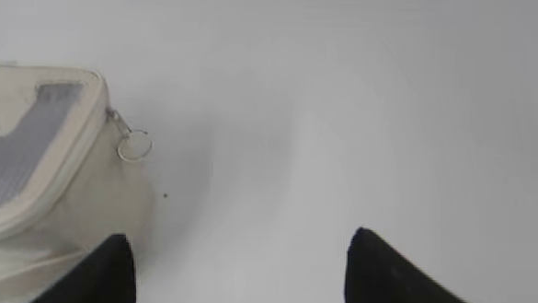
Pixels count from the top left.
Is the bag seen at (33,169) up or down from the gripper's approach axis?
In the gripper frame, pointing straight at the bag seen at (33,169) requires the gripper to move down.

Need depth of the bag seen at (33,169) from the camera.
The depth of the bag seen at (33,169) is 28.4 centimeters.

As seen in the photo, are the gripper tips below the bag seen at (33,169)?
Yes.

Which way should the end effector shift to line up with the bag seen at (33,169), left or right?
To bring the tool in line with the bag seen at (33,169), nudge it left.

